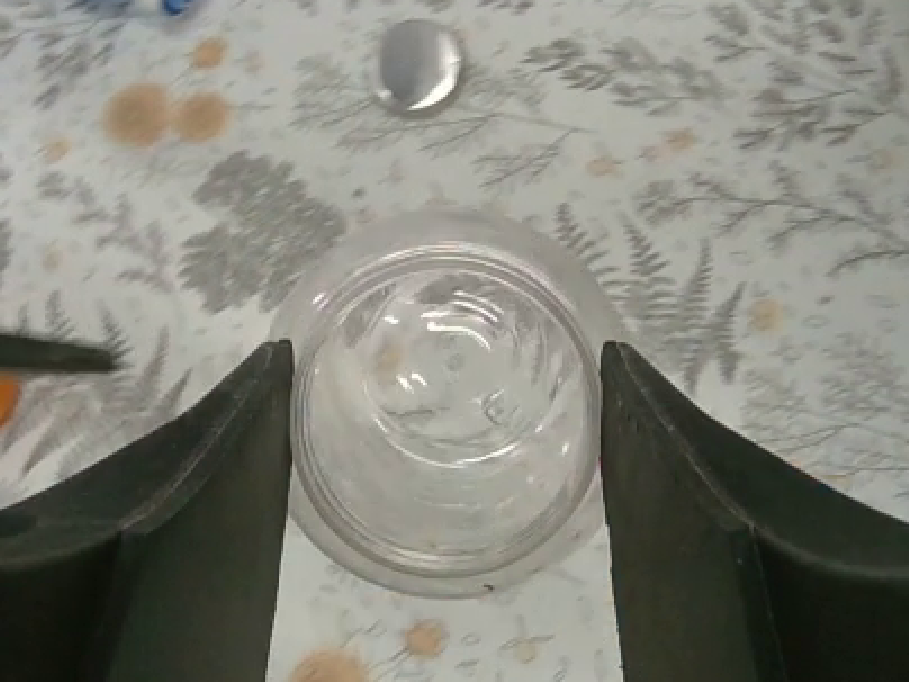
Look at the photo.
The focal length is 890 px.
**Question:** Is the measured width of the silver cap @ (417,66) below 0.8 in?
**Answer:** No.

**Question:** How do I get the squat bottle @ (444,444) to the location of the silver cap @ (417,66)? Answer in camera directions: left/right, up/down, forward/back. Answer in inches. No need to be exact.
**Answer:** 1 in left, 5 in up, 13 in forward.

